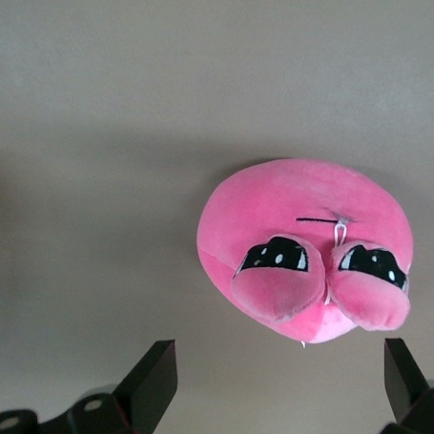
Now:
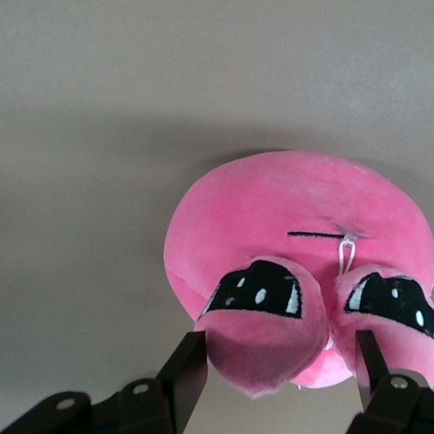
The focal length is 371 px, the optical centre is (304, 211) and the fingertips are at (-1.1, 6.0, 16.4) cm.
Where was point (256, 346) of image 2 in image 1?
[277, 288]
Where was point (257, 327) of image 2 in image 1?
[277, 277]
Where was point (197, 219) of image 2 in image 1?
[227, 210]
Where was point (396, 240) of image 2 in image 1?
[378, 226]
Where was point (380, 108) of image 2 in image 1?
[368, 124]
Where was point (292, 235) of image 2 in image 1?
[299, 220]
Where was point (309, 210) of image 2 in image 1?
[312, 202]
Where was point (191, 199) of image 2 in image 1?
[220, 196]
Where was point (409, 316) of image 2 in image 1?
[384, 273]
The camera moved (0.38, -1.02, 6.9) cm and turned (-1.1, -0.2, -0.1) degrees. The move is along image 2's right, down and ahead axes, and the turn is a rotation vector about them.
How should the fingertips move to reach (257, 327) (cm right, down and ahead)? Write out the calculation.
In image 1: (277, 277)
Lens distortion: small
Without the rotation = (277, 277) rotated by (1.1, 0.2, 0.1) degrees = (278, 270)
Disparity in y = 270 - 327 = -57 px
Pixels from centre = 270 - 211 = 59 px
Depth = (focal length · move down - pixels from centre · move ahead) / disparity = (371 · (-1.02) - 59 · 6.9) / (-57) = (-378.42 - 407.1) / (-57) = -785.52 / (-57) = 13.8 cm
Right of the camera = (x - centre x) · depth / focal length = (257 - 304) · 13.8 / 371 = -1.7 cm
Down from the camera = (y - centre y) · depth / focal length = (327 - 211) · 13.8 / 371 = 4.3 cm
Offset = (right, down, depth) - fingertips = (-1.7, 4.3, 13.8) - (-1.1, 6.0, 16.4) = (-0.6, -1.7, -2.6) cm
Between the fingers? no
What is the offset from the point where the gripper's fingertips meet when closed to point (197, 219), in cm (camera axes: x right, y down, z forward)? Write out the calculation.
In image 1: (227, 210)
Lens distortion: small
Without the rotation = (227, 210) rotated by (1.1, 0.2, 0.1) degrees = (228, 203)
Disparity in x = 228 - 197 = 31 px
Pixels from centre = 228 - 304 = -76 px
Depth = (focal length · move right - pixels from centre · move ahead) / disparity = (371 · 0.38 - (-76) · 6.9) / 31 = (140.98 - (-524.4)) / 31 = 665.38 / 31 = 21.5 cm
Right of the camera = (x - centre x) · depth / focal length = (197 - 304) · 21.5 / 371 = -6.2 cm
Down from the camera = (y - centre y) · depth / focal length = (219 - 211) · 21.5 / 371 = 0.5 cm
Offset = (right, down, depth) - fingertips = (-6.2, 0.5, 21.5) - (-1.1, 6.0, 16.4) = (-5.1, -5.5, 5.1) cm
Between the fingers? no
